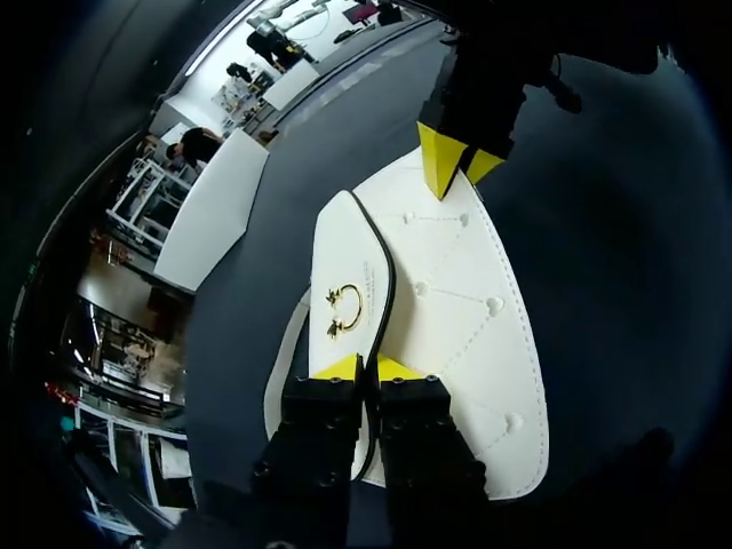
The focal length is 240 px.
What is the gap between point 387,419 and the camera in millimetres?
69

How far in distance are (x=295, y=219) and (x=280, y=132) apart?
62.7cm

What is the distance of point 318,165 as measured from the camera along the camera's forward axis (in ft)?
1.240

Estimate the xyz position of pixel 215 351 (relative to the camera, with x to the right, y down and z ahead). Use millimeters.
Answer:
(-257, 136, 342)

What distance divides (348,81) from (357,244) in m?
0.711

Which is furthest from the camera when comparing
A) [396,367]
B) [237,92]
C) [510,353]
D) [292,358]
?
[237,92]

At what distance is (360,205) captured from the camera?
0.177 meters

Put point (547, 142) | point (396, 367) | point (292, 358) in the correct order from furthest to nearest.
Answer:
1. point (292, 358)
2. point (547, 142)
3. point (396, 367)

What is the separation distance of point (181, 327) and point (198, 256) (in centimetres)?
398.8

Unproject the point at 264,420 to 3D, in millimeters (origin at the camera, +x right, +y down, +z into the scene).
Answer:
(-110, 161, 212)

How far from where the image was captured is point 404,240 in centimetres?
13.9

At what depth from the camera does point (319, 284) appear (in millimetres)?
167

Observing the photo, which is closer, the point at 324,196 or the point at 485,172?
the point at 485,172

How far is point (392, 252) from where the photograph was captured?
142 mm

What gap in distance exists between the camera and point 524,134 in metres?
0.166

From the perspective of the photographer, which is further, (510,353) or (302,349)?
(302,349)

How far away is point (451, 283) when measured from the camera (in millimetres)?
108

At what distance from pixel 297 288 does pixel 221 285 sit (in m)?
0.276

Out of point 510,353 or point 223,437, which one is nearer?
point 510,353

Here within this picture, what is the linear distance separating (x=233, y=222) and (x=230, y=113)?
5.556 m

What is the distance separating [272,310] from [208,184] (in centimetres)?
32.9

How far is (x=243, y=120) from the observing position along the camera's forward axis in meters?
4.023

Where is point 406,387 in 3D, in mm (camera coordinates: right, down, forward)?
(15, 42, 81)
